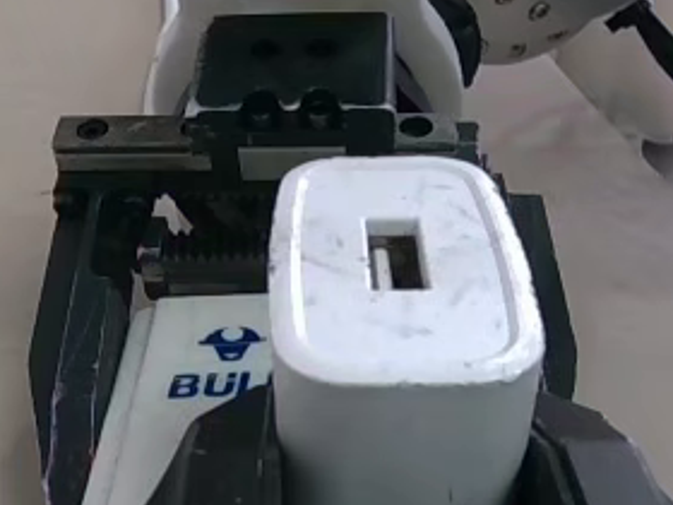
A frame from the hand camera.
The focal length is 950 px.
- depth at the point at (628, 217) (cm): 25.1
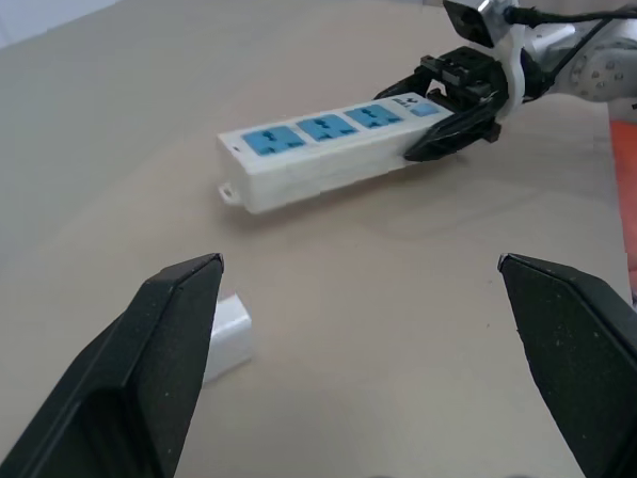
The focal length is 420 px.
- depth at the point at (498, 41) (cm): 30.2
